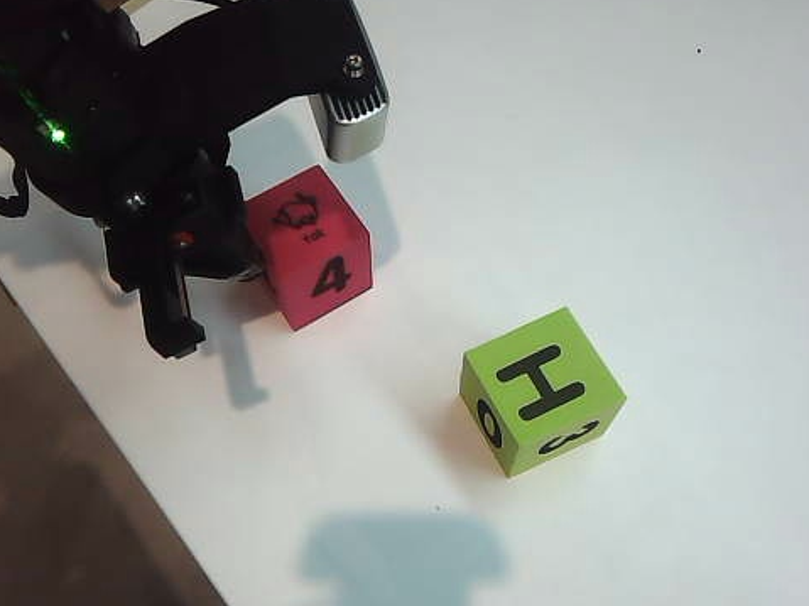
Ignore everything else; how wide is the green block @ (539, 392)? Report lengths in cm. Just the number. 6.2
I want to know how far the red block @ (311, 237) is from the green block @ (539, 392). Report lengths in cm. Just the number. 13.0
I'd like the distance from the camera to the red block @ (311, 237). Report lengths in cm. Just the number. 36.7
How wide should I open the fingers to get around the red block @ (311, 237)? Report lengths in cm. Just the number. 5.0
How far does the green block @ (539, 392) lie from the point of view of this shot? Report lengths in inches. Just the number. 13.0
